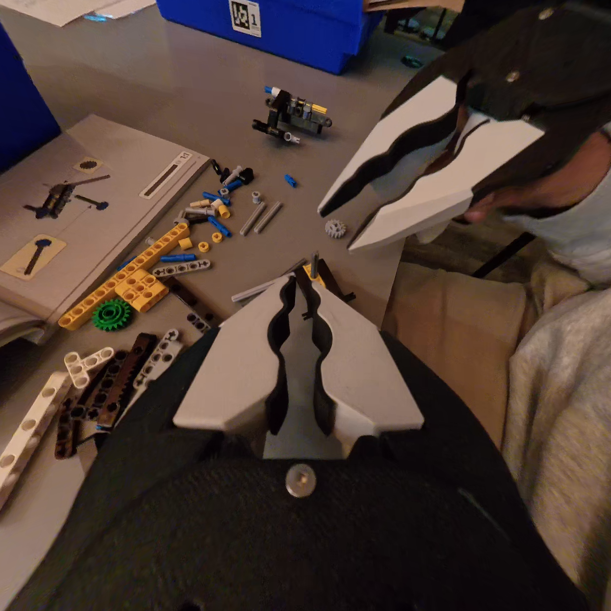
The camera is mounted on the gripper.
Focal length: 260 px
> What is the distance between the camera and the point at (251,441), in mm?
Around 70 mm
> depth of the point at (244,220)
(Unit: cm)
Around 21.7 cm
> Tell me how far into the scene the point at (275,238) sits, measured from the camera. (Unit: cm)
Around 21.2 cm
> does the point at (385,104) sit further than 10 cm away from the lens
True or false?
True
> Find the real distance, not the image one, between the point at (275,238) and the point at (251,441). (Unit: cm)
Around 17.0 cm
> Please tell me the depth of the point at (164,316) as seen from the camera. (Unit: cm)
Around 17.2 cm
